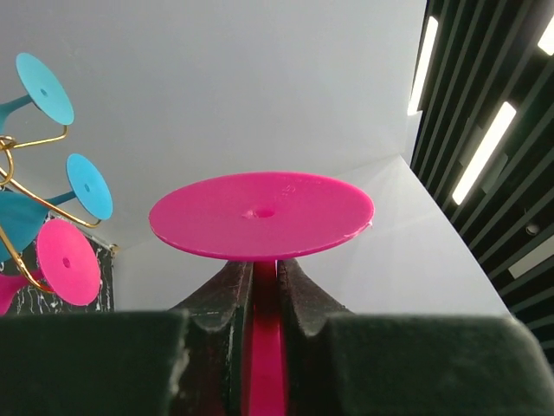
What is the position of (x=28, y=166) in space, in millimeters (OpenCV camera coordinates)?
(-522, -94, 723)

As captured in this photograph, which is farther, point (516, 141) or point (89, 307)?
point (516, 141)

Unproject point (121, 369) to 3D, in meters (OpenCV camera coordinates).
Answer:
(-0.014, 0.015, 0.031)

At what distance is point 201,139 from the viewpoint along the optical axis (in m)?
0.82

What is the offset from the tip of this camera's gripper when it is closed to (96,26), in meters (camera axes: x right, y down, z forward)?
(-0.286, -0.322, 0.404)

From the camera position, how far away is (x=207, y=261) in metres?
1.02

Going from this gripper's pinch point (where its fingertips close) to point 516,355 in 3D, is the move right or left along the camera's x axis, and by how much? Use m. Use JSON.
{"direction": "right", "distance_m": 0.025}

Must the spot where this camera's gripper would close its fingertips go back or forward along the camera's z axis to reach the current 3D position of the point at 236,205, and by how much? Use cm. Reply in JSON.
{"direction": "back", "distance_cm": 3.4}

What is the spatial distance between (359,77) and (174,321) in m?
0.88

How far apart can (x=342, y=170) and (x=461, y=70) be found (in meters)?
2.15

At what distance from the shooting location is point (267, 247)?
89 millimetres

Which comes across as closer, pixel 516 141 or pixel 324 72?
pixel 324 72

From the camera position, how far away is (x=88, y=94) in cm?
64.1

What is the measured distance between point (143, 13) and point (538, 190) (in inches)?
105.09

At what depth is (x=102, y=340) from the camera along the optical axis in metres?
0.03

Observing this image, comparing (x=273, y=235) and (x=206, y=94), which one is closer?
(x=273, y=235)

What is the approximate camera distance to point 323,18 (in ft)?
2.20

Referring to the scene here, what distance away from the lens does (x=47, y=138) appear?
0.69m

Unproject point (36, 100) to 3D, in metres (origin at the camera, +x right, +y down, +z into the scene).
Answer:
(-0.224, -0.105, 0.321)

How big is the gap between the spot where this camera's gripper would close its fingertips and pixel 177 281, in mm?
915

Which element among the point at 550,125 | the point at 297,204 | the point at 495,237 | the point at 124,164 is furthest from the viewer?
the point at 495,237

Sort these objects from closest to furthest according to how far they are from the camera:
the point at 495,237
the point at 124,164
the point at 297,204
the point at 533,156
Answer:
the point at 297,204 → the point at 124,164 → the point at 533,156 → the point at 495,237

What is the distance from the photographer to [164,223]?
0.10 meters

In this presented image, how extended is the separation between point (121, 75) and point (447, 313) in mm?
872

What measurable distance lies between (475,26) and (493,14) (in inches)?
5.67

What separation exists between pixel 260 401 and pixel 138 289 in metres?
1.00

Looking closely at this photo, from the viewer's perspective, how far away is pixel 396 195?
39.12 inches
